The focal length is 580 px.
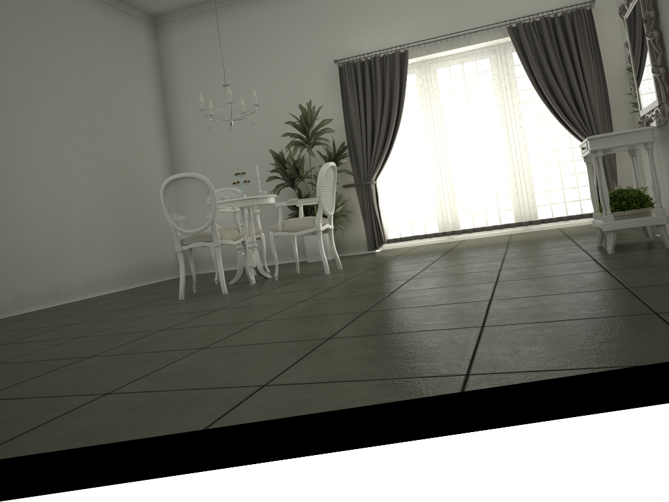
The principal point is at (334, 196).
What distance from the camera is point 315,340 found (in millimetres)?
2357

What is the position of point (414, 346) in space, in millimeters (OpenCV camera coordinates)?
(277, 520, 1997)

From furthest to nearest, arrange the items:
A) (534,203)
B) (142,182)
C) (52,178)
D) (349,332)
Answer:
(142,182)
(534,203)
(52,178)
(349,332)

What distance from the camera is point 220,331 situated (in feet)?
9.59

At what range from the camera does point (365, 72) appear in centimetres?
766

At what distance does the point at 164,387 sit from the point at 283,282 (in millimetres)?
3275

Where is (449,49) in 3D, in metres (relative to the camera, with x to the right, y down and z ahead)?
(1.51, -1.92, 7.54)

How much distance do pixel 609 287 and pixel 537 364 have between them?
1.25m

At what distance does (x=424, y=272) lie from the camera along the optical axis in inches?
171

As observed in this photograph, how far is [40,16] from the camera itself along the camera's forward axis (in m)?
6.76

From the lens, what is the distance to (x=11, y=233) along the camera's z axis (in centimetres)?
593

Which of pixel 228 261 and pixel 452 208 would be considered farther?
pixel 228 261

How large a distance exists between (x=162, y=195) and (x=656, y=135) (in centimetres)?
393

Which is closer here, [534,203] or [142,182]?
[534,203]

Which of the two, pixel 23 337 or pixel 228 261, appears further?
pixel 228 261

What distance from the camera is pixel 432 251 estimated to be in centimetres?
649

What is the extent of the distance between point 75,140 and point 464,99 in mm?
4889

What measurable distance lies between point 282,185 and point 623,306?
5836mm

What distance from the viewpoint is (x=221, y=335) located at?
2800 mm

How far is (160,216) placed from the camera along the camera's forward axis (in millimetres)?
8387

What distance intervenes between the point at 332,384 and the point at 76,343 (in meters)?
2.13

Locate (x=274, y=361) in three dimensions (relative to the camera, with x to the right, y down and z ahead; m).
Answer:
(-0.21, 0.59, 2.07)

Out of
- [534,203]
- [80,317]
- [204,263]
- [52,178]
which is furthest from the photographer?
[204,263]
